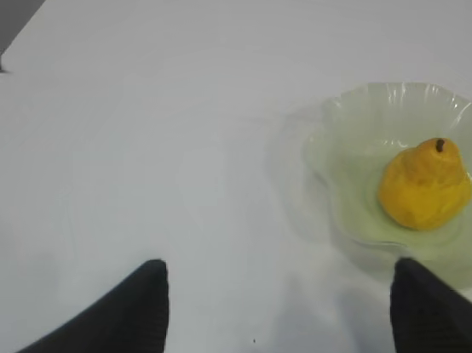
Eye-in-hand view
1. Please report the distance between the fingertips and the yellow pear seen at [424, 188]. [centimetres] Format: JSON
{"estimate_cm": 23.6}
